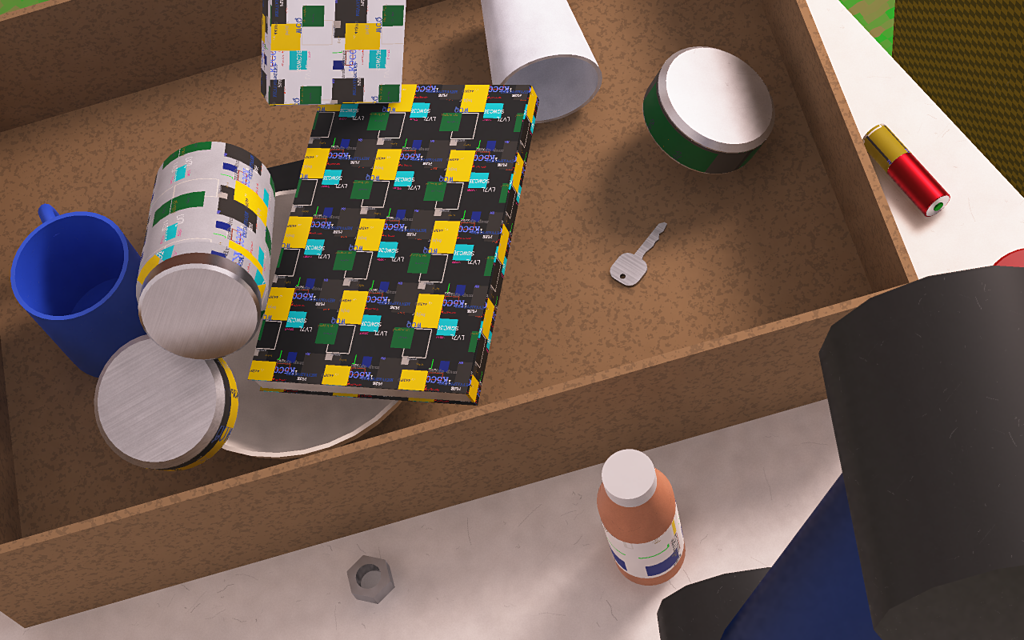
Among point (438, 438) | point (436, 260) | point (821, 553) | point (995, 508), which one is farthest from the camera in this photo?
point (436, 260)

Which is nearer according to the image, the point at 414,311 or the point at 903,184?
the point at 414,311

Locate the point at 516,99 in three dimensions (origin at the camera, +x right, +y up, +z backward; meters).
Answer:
(0.003, 0.144, -1.135)

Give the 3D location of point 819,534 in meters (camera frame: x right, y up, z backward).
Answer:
(0.120, -0.084, -0.680)

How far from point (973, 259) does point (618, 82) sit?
28.2cm

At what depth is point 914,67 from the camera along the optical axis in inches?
82.11

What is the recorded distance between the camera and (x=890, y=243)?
103.5 centimetres

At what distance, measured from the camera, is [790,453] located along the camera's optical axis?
1.106 m

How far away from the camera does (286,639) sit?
1.104 metres

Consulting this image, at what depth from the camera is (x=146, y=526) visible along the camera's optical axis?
104.5 centimetres

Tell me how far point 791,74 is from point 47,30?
526 mm

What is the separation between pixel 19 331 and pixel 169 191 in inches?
8.78

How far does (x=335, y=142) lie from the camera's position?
3.813ft

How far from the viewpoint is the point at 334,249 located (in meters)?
1.126

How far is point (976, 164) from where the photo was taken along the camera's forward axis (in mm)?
1176

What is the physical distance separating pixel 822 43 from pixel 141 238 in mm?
503

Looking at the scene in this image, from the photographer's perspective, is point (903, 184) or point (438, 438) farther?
point (903, 184)
